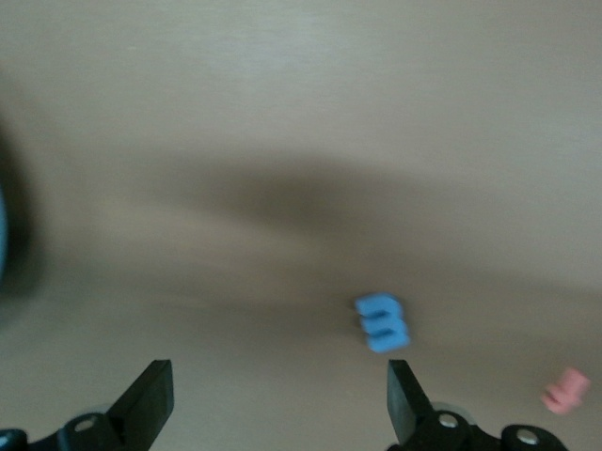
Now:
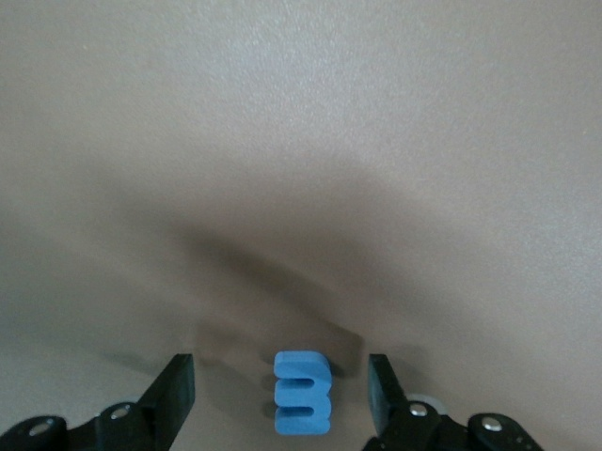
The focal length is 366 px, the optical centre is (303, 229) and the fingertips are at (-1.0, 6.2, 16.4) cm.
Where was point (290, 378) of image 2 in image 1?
[371, 315]
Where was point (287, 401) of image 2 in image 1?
[374, 329]
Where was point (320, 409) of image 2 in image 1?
[398, 329]
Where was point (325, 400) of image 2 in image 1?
[401, 323]
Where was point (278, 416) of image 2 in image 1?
[369, 340]
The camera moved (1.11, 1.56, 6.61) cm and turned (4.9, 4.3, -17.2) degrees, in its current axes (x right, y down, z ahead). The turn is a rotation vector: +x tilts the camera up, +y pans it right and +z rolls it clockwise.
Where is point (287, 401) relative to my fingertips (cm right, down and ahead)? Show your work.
Match in image 1: (374, 329)
Lens distortion: small
Without the rotation = (374, 329) rotated by (-4.9, -4.3, 17.2) degrees = (310, 375)
Shift in y = 375 − 401 = -26 px
Pixels from centre = 375 − 229 = 146 px
Depth = (focal length × move down − pixels from centre × move ahead) ÷ shift = (366 × 1.56 − 146 × 6.61) ÷ (-26) = (570.96 − 965.06) ÷ (-26) = -394.1 ÷ (-26) = 15.2 cm
Right of the camera = (x − centre x) × depth ÷ focal length = (287 − 303) × 15.2 ÷ 366 = -0.7 cm
Down from the camera = (y − centre y) × depth ÷ focal length = (401 − 229) × 15.2 ÷ 366 = 7.1 cm
Offset = (right, down, depth) − fingertips = (-0.7, 7.1, 15.2) − (-1.0, 6.2, 16.4) = (0.3, 0.9, -1.2) cm
Between the fingers? yes
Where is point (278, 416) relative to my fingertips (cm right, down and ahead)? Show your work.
Match in image 1: (369, 340)
Lens distortion: small
Without the rotation = (369, 340) rotated by (-4.9, -4.3, 17.2) degrees = (302, 385)
Shift in y = 385 − 416 = -31 px
Pixels from centre = 385 − 229 = 156 px
Depth = (focal length × move down − pixels from centre × move ahead) ÷ shift = (366 × 1.56 − 156 × 6.61) ÷ (-31) = (570.96 − 1031.16) ÷ (-31) = -460.2 ÷ (-31) = 14.8 cm
Right of the camera = (x − centre x) × depth ÷ focal length = (278 − 303) × 14.8 ÷ 366 = -1.0 cm
Down from the camera = (y − centre y) × depth ÷ focal length = (416 − 229) × 14.8 ÷ 366 = 7.6 cm
Offset = (right, down, depth) − fingertips = (-1.0, 7.6, 14.8) − (-1.0, 6.2, 16.4) = (0.0, 1.4, -1.6) cm
Between the fingers? maybe
